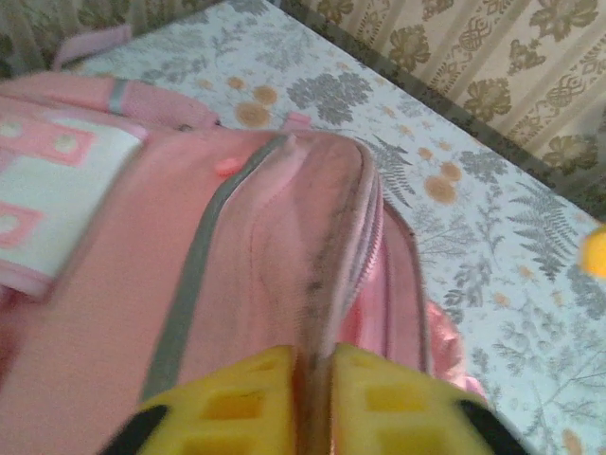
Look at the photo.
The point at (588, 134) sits 49.4 cm from the camera.
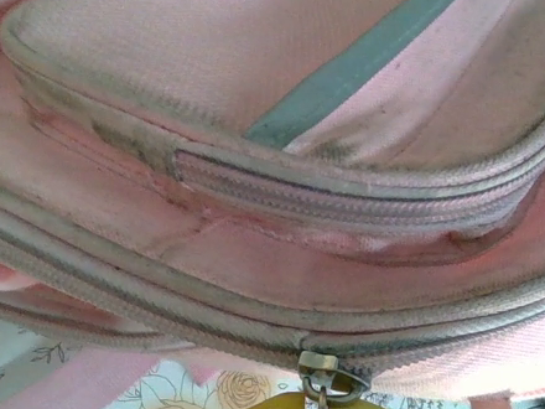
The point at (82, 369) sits 20.4 cm from the camera.
